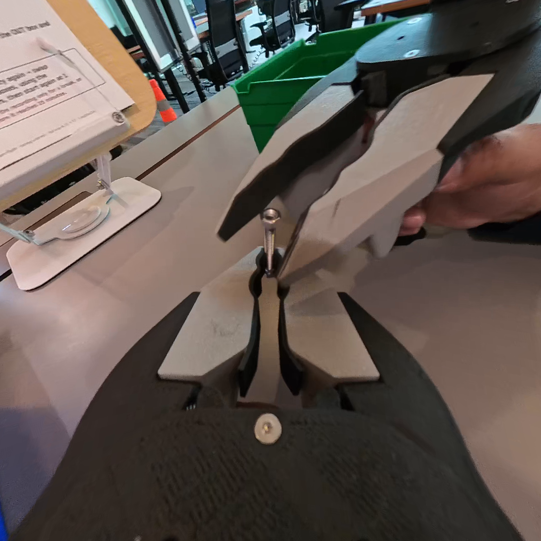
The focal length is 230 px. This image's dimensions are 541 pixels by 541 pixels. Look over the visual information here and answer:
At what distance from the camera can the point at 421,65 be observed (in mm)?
99

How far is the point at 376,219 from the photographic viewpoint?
76 millimetres

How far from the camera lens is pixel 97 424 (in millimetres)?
54

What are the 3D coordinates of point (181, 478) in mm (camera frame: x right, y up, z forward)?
(-17, -39, 43)

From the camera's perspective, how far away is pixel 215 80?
2.511 meters

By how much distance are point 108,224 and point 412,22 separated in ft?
1.314

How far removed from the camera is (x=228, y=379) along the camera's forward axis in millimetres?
68

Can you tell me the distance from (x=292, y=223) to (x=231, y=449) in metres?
0.240

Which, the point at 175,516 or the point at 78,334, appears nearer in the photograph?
the point at 175,516

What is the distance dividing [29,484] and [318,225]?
0.262 metres

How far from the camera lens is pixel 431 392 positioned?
2.38 inches

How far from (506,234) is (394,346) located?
21.4 cm

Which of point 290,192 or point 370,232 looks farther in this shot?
point 290,192

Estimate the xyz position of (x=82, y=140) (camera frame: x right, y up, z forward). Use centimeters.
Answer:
(-20.0, 13.8, 24.1)

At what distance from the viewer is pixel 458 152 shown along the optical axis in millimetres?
74

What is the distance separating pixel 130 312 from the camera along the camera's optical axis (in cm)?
23.7

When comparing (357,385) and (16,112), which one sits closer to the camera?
(357,385)
